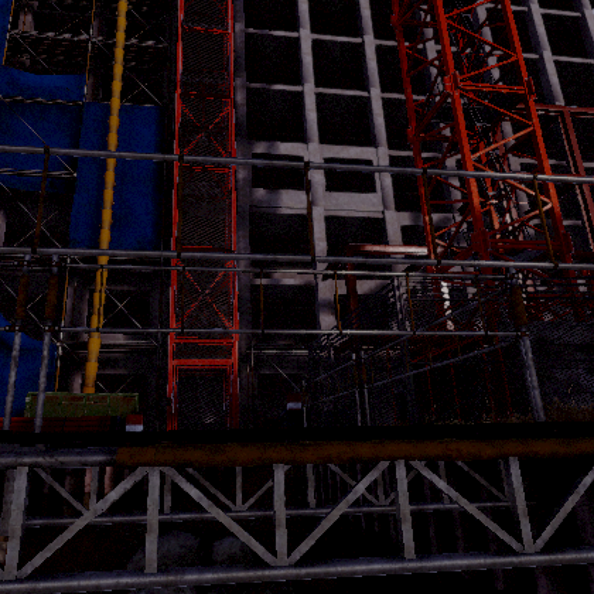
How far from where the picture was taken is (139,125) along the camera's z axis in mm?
21497

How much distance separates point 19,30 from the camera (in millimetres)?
21646

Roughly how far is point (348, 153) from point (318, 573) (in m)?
26.2

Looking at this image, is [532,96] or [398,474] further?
[532,96]

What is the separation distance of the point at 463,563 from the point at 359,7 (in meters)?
34.0

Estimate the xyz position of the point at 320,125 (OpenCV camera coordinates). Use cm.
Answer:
(131, -1109, 3000)

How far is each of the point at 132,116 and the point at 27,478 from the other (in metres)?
23.2

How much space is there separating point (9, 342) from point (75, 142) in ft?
33.8

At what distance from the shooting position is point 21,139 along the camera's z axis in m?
20.4

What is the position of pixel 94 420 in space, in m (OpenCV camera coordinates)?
(-5.66, 3.45, 11.87)

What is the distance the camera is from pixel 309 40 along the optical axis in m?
27.9

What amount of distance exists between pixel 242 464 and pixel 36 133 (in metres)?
23.5

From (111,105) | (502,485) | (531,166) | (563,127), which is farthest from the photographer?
(531,166)

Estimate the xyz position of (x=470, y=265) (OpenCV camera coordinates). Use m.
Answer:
(0.82, -0.15, 2.32)

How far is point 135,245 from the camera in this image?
19.6 m

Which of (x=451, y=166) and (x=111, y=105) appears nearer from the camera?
(x=111, y=105)

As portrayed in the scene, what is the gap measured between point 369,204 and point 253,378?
1150cm

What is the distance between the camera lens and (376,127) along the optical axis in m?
26.9

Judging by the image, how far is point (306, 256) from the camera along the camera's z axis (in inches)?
83.6

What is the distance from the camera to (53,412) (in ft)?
46.7

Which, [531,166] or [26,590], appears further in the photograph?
[531,166]

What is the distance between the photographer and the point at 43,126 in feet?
68.1

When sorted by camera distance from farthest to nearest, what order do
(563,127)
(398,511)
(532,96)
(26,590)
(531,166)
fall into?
(531,166), (563,127), (532,96), (398,511), (26,590)
